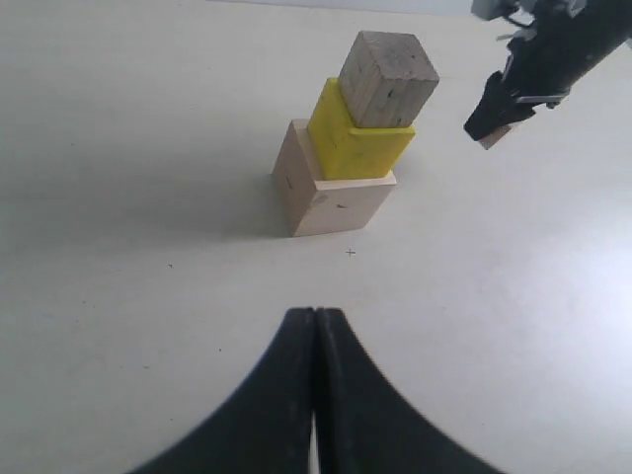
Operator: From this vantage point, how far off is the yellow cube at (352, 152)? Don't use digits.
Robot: thirty-eight centimetres
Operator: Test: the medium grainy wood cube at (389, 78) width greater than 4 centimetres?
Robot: yep
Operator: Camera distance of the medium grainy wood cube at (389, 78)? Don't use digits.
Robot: thirty-three centimetres
